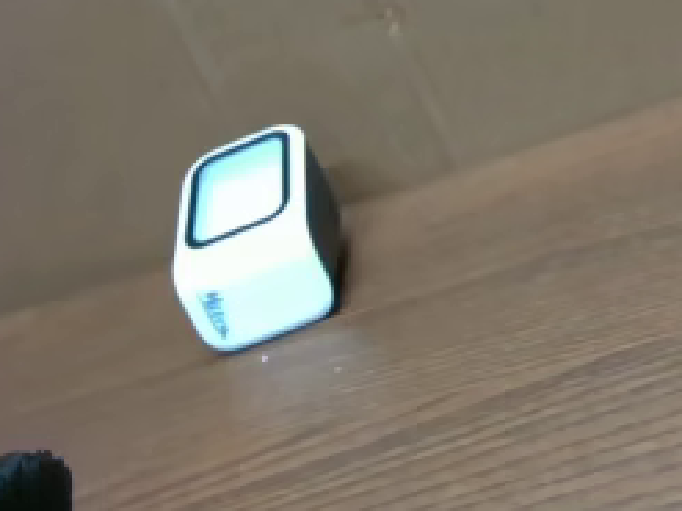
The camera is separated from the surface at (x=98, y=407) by 0.601 m.
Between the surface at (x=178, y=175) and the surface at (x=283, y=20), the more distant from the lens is the surface at (x=178, y=175).
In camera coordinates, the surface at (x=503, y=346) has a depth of 0.442 m.
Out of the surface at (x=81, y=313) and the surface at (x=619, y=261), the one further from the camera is the surface at (x=81, y=313).
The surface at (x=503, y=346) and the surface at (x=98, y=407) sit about 0.282 m from each other.
